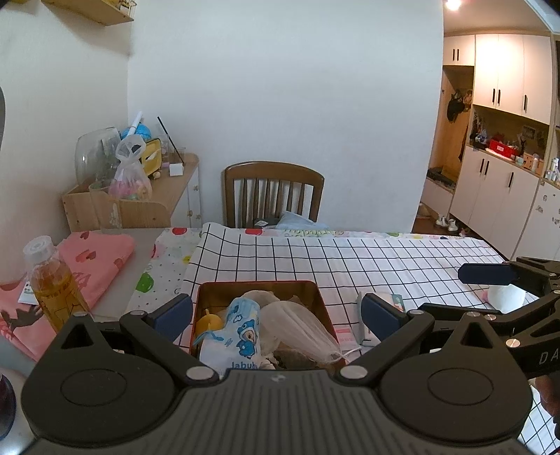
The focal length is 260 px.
In this picture, how far from the camera is the spot at <434, 191>? (in m)
2.677
In this picture, how far from the camera is the spot at <210, 173>? (in m)
1.203
In this picture, how far from the camera is the spot at <104, 135>? (in m)
0.617
In this picture, how far from the camera is the spot at <256, 105>? (in m)
1.081
In this picture, how far from the camera is the spot at <252, 363>? (in m)
0.252
In this picture, how far from the camera is the spot at <253, 243>? (in m)
0.597
How far away from the viewer does the spot at <340, 296> sit? (in m)
0.463
Using depth, how far is the spot at <253, 243> from the spot at <104, 135>? (in m)
0.558
